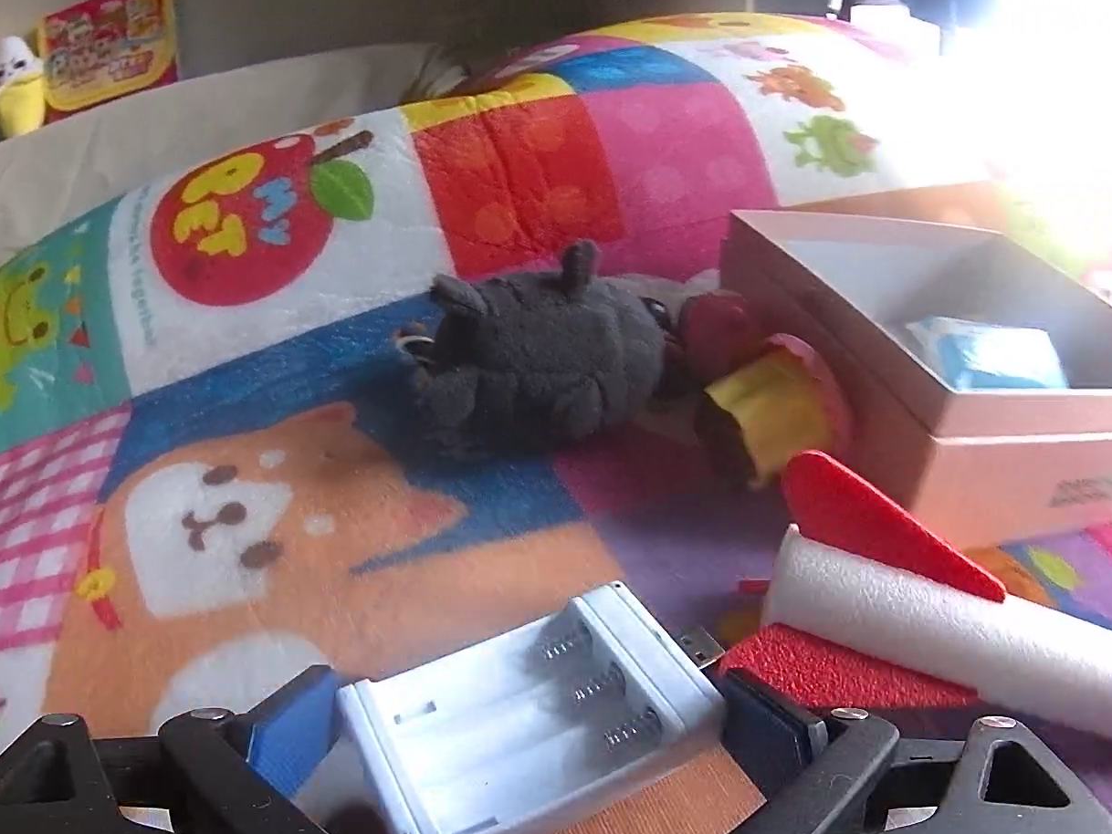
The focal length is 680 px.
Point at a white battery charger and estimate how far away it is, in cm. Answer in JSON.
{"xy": [525, 723], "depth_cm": 12.9}
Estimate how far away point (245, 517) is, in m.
0.251
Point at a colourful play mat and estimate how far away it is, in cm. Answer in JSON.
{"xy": [269, 495], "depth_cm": 26.4}
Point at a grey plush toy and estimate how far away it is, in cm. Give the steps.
Location: (534, 371)
Endpoints: (517, 273), (559, 448)
Apparent size = √((559 − 517)² + (448 − 273)²) = 180 px
Real size ≈ 6.8 cm
Distance from the camera = focal length × real size ÷ apparent size = 680 × 6.8 ÷ 180 = 25.7 cm
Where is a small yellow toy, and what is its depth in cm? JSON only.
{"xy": [771, 412], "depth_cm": 22.3}
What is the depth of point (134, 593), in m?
0.220
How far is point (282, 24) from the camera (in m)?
0.850
